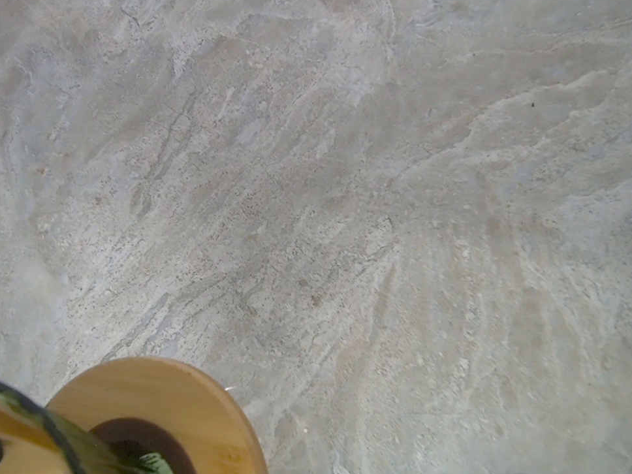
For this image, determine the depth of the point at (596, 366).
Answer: 23.6 cm.
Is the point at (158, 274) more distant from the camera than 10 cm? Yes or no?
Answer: Yes.
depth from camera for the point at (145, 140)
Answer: 33.2 cm.
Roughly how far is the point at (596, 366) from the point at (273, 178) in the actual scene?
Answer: 21.4 cm.
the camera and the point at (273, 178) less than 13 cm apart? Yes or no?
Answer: No.
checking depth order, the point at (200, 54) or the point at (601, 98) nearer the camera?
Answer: The point at (601, 98).
